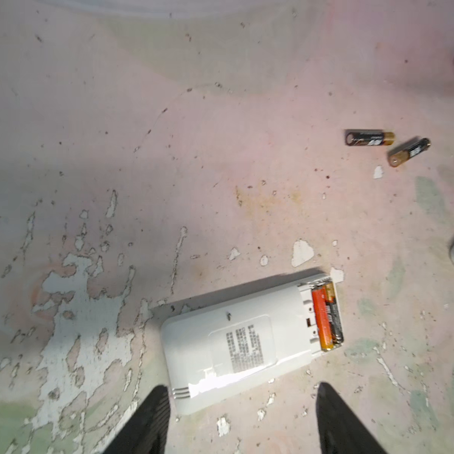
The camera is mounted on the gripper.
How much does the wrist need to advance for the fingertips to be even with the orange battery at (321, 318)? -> 8.1 cm.
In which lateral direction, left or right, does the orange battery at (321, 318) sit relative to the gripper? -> Right.
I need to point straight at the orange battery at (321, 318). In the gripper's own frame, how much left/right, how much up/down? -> 6.0 cm right and 3.7 cm down.
